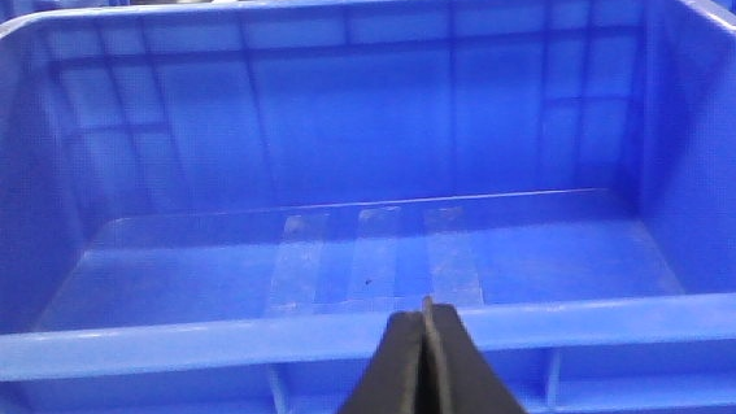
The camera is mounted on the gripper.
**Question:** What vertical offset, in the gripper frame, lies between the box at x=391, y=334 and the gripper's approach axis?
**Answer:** up: 13mm

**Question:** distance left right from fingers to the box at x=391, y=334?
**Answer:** left: 6mm

